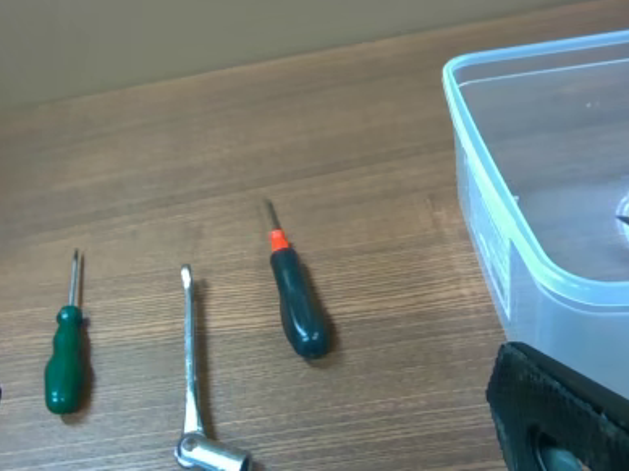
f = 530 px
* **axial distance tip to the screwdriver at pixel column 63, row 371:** 6 inches
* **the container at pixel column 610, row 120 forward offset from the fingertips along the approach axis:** 9 inches
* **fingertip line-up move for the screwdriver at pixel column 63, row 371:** 4 inches left; 6 inches down
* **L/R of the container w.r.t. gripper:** right
